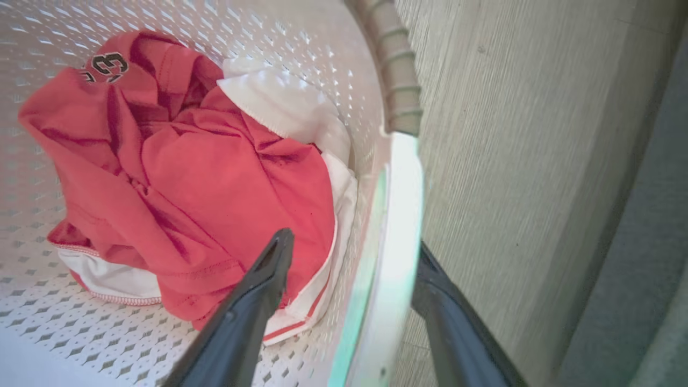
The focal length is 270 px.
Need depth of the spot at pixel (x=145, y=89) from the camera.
18 cm
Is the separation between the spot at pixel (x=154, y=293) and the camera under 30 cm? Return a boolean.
true
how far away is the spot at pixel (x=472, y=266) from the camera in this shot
22 cm
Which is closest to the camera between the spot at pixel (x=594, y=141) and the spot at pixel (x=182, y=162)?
the spot at pixel (x=182, y=162)
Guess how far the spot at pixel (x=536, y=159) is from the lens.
21 cm
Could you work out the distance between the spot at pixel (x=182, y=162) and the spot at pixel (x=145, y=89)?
6 cm
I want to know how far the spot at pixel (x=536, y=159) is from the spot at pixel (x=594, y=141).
5 cm
